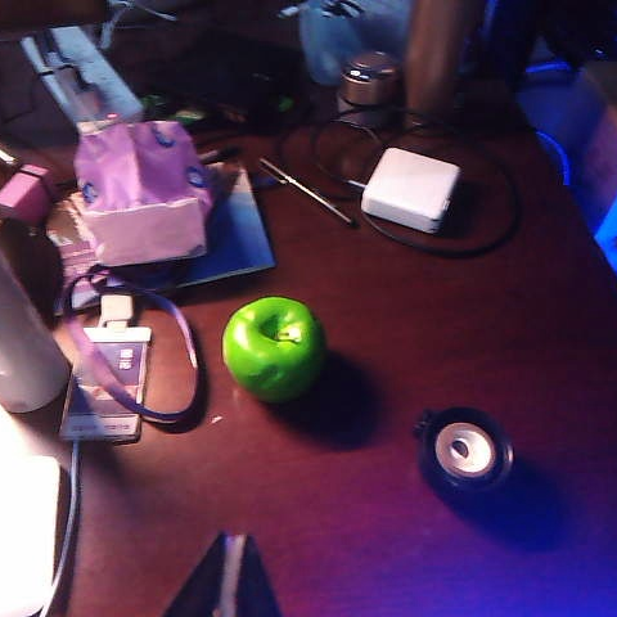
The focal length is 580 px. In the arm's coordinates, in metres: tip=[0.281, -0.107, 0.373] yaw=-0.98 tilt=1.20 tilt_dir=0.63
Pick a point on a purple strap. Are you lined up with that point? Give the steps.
Purple strap: pixel (100, 369)
Spot straight below the gripper: below the image
Offset right in the image ≈ -0.177 m
Offset up in the image ≈ 0.242 m
Image right, in the arm's axes = (cos(yaw), sin(yaw)) = (cos(-0.98), sin(-0.98)) = (0.557, -0.830)
Image up, in the arm's axes = (-sin(yaw), cos(yaw)) = (0.830, 0.557)
Move = offset right × image right + offset up × image up = -0.177 × (0.557, -0.830) + 0.242 × (0.830, 0.557) = (0.102, 0.282) m
New position = tip + move = (0.281, -0.107) + (0.102, 0.282) = (0.383, 0.175) m
Distance to move = √(0.102² + 0.282²) = 0.300 m
Lined up (within 0.02 m)? 0.300 ≥ 0.02, so no
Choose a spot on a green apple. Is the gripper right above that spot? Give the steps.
Green apple: pixel (274, 347)
Spot straight below the gripper: below the image
Offset right in the image ≈ -0.025 m
Offset up in the image ≈ 0.221 m
Image right, in the arm's axes = (cos(yaw), sin(yaw)) = (cos(-0.98), sin(-0.98)) = (0.557, -0.830)
Image up, in the arm's axes = (-sin(yaw), cos(yaw)) = (0.830, 0.557)
Move = offset right × image right + offset up × image up = -0.025 × (0.557, -0.830) + 0.221 × (0.830, 0.557) = (0.170, 0.144) m
New position = tip + move = (0.281, -0.107) + (0.170, 0.144) = (0.451, 0.037) m
Distance to move = √(0.170² + 0.144²) = 0.223 m
Lined up (within 0.02 m)? 0.223 ≥ 0.02, so no
